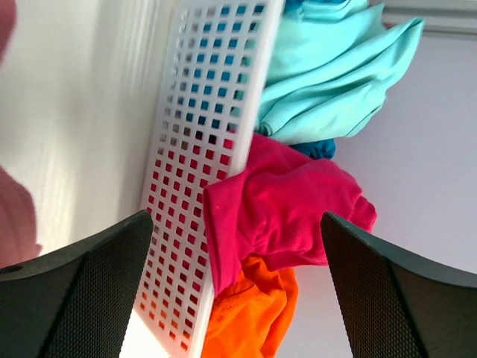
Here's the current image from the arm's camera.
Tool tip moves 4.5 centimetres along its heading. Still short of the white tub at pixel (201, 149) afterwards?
Yes.
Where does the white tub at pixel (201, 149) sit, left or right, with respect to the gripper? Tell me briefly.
To line up with the white tub at pixel (201, 149), the gripper must shift left.
